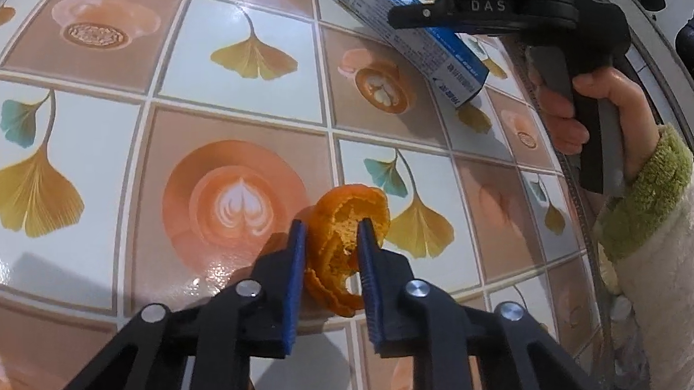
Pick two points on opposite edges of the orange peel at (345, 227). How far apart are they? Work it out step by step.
True span ≈ 5.1 cm
Edge pixels: (321, 304), (360, 184)
Apparent span = √((360 − 321)² + (304 − 184)²) = 126 px
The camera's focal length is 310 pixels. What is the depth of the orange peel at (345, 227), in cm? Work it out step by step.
Distance = focal length × true span / apparent span = 310 × 5.1 / 126 = 12.5 cm
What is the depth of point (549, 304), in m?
0.190
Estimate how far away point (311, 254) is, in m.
0.115
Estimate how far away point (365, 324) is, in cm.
12.8
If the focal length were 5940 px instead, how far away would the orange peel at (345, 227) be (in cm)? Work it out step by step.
Distance = focal length × true span / apparent span = 5940 × 5.1 / 126 = 240.4 cm
